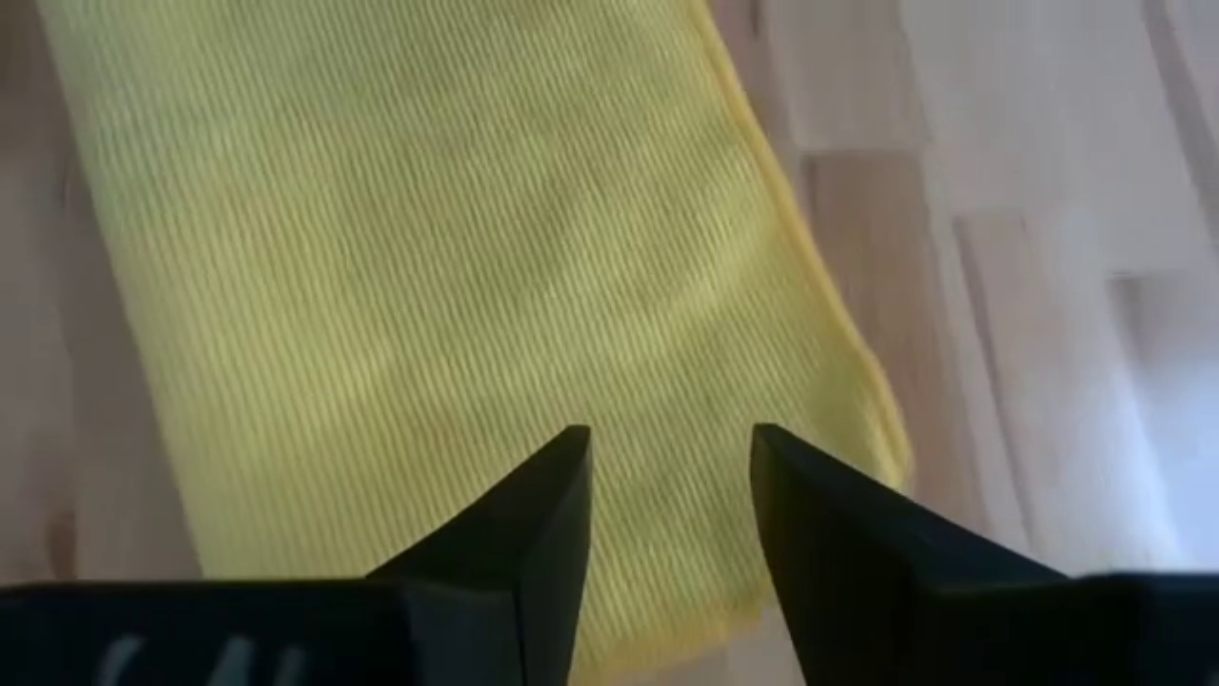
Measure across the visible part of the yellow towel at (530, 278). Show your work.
True span ≈ 15.8 cm
Endpoints: (152, 391), (791, 201)
Span in pixels = √((791 − 152)² + (391 − 201)²) = 667 px
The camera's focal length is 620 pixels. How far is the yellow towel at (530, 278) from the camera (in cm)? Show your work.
Distance from the camera = focal length × true span / span in pixels = 620 × 15.8 / 667 = 14.7 cm
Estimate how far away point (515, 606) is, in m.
0.06
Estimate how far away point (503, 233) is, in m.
0.15
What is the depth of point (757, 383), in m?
0.16
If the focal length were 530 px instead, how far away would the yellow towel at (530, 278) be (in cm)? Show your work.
Distance from the camera = focal length × true span / span in pixels = 530 × 15.8 / 667 = 12.6 cm
